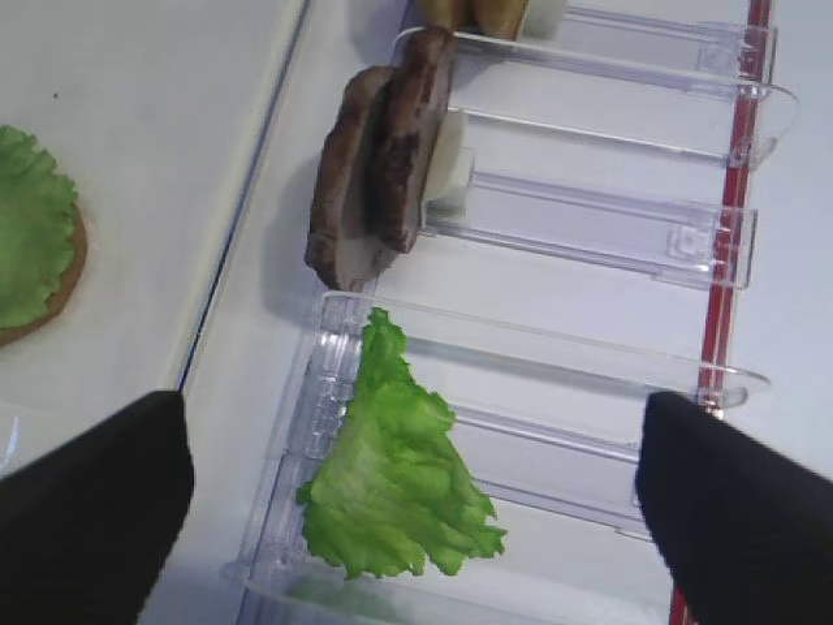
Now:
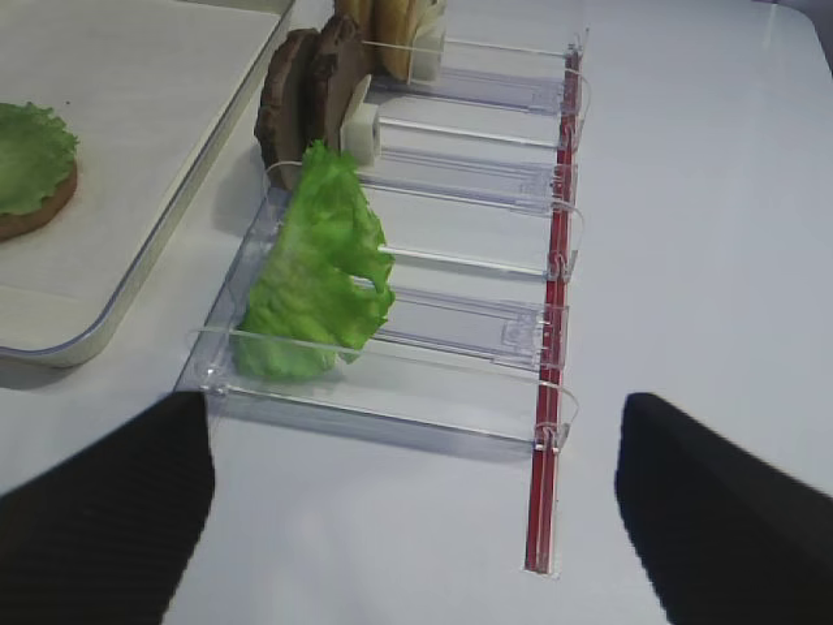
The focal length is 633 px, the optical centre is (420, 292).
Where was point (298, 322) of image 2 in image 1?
[378, 530]
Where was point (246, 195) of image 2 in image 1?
[300, 255]
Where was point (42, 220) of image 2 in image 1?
[55, 311]
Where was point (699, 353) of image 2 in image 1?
out of view
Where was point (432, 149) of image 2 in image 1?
[547, 166]
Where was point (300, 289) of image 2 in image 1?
[380, 511]
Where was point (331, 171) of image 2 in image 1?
[420, 418]
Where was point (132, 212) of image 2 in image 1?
[161, 290]
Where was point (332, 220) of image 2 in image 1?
[423, 470]
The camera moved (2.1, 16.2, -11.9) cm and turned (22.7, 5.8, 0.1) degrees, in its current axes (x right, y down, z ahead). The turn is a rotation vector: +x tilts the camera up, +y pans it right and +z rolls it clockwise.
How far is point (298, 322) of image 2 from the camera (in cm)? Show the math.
In image 1: (378, 530)
Lens distortion: small
With the camera's turn undone = (378, 530) rotated by (-22.7, -5.8, -0.1) degrees = (291, 896)
Shift in y = 896 - 322 = 574 px
Pixels from centre = 896 - 292 = 604 px
Depth = (focal length × move down - pixels from centre × move ahead) / shift = (633 × 16.2 - 604 × (-11.9)) / 574 = (10254.6 - (-7187.6)) / 574 = 17442.2 / 574 = 30.4 cm
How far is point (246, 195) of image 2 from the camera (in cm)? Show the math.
In image 1: (300, 255)
Lens distortion: small
With the camera's turn undone = (300, 255) rotated by (-22.7, -5.8, -0.1) degrees = (222, 517)
Shift in y = 517 - 195 = 322 px
Pixels from centre = 517 - 292 = 225 px
Depth = (focal length × move down - pixels from centre × move ahead) / shift = (633 × 16.2 - 225 × (-11.9)) / 322 = (10254.6 - (-2677.5)) / 322 = 12932.1 / 322 = 40.2 cm
